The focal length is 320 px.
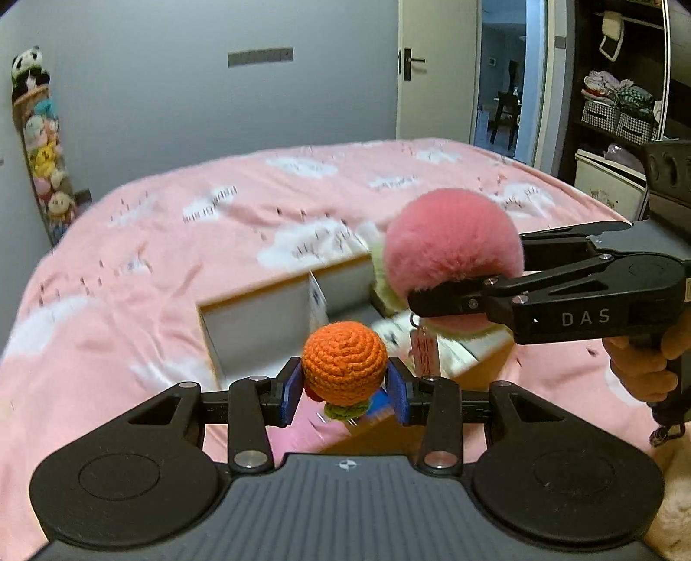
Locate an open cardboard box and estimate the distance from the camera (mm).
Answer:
(254, 319), 399 mm

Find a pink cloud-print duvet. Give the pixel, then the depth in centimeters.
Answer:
(171, 242), 65.5 centimeters

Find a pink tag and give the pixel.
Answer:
[425, 352]

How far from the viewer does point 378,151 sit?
50.62 inches

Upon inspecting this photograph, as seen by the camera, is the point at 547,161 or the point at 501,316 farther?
the point at 547,161

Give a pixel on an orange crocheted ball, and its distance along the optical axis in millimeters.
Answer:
(343, 357), 135 millimeters

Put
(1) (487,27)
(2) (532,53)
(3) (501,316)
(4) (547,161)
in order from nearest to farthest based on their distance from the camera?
1. (3) (501,316)
2. (4) (547,161)
3. (2) (532,53)
4. (1) (487,27)

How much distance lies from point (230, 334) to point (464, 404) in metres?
0.357

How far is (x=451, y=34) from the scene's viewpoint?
187.2 cm

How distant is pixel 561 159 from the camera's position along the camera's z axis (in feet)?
5.981

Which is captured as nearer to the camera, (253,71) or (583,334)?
(583,334)

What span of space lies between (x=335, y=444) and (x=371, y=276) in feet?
0.892

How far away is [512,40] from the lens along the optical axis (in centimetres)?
379.7

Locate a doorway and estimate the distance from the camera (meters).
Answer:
(505, 77), 4.307 meters

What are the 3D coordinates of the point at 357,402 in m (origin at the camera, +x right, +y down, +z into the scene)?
(0.005, 0.054, 0.137)

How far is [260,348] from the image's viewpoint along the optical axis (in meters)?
0.429

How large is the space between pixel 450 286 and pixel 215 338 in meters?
0.320

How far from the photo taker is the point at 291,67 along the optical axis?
5.861 feet

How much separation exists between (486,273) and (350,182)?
2.771 ft

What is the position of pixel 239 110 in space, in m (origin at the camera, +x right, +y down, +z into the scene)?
(-0.687, -1.111, 1.822)

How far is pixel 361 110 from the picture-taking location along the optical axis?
2110 millimetres

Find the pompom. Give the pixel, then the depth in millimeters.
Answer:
(451, 245), 155 millimeters

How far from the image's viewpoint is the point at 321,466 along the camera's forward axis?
0.194 ft
